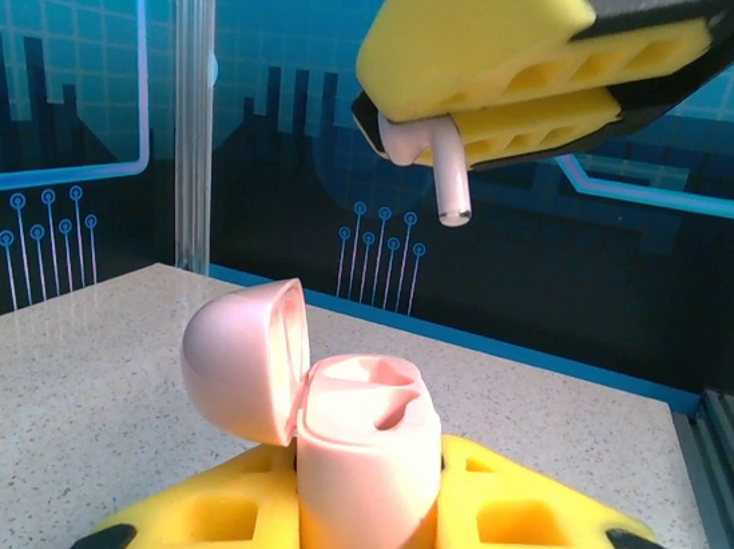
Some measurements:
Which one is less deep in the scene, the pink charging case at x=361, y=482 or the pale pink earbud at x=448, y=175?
pink charging case
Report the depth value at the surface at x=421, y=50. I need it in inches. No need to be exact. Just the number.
4
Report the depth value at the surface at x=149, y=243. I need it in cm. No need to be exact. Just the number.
76
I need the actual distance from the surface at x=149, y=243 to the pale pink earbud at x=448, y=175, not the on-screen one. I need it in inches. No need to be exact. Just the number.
29
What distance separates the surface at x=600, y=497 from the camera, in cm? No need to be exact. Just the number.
41
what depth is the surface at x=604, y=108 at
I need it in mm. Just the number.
125
